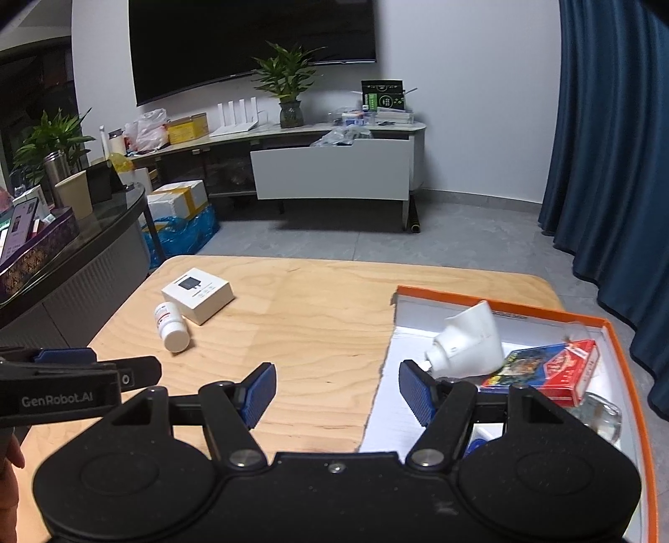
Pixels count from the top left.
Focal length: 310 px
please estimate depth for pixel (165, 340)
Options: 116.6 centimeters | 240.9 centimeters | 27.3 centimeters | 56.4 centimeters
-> 27.3 centimeters
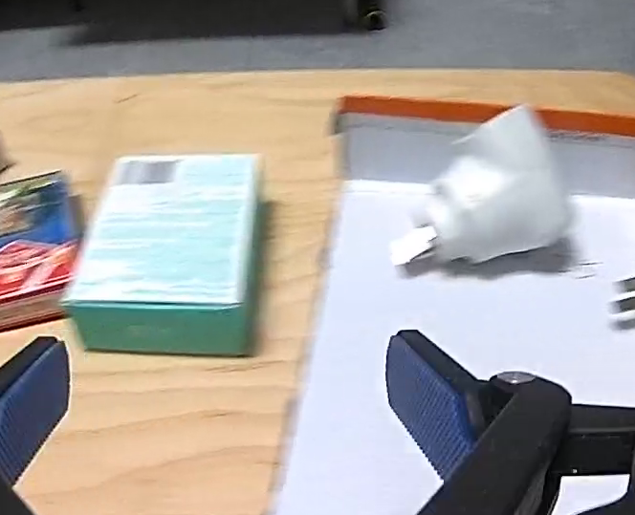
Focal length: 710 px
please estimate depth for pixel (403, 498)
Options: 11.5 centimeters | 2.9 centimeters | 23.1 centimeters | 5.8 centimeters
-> 23.1 centimeters
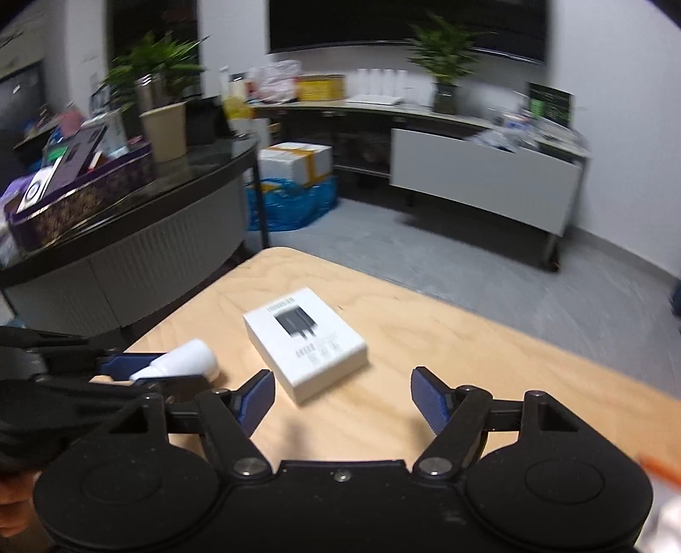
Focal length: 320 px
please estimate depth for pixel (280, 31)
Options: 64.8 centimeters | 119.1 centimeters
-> 119.1 centimeters
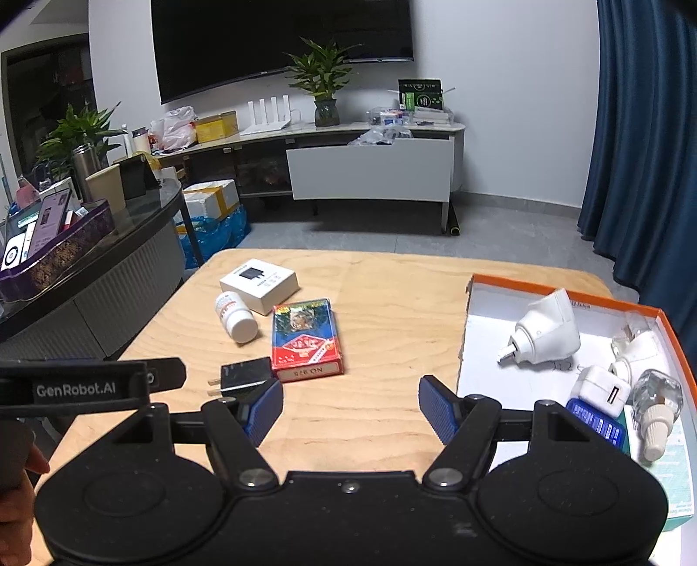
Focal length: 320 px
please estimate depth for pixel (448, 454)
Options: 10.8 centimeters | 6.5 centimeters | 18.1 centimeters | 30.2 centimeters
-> 6.5 centimeters
